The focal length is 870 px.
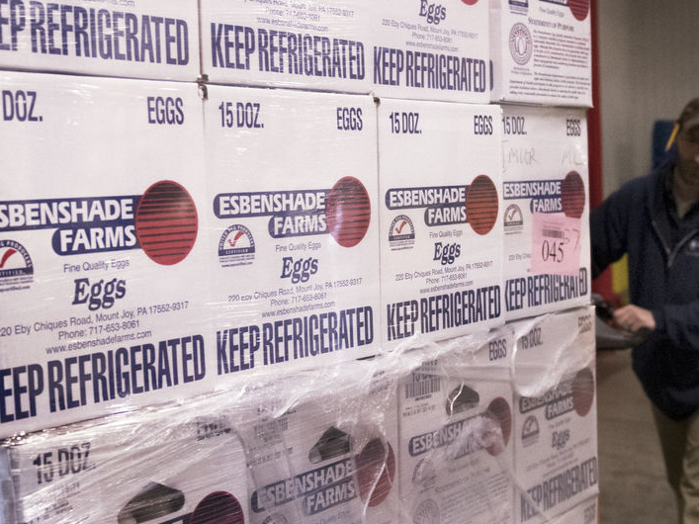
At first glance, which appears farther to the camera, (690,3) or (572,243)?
(690,3)

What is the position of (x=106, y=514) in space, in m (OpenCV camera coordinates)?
(-0.34, 0.35, 1.23)

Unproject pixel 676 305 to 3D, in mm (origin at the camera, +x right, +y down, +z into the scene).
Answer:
(1099, 144, 2905)

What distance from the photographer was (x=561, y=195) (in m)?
2.11

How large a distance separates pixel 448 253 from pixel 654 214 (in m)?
1.44

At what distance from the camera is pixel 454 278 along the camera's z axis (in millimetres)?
1799

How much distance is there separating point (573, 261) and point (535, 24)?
0.58m

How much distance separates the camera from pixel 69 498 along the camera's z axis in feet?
3.91

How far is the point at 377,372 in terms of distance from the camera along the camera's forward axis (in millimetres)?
1599

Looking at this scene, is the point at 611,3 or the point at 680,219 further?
the point at 611,3

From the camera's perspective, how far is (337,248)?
1.57 meters

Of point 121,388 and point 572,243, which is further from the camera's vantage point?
point 572,243

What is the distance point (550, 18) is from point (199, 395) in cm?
124

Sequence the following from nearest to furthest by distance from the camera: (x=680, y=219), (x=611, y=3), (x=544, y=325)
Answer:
(x=544, y=325)
(x=680, y=219)
(x=611, y=3)

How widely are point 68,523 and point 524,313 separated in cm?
115

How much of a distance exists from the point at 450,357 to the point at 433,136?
0.44m

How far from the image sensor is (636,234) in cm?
302

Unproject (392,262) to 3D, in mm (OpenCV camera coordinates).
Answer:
(82, 1, 1672)

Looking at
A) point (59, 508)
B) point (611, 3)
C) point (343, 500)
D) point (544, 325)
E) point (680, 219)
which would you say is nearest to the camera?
point (59, 508)

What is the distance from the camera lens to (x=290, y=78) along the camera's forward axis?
58.5 inches

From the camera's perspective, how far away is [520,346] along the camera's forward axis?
1.95 m

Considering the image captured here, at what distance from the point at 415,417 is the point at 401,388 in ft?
0.26

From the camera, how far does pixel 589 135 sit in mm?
7391
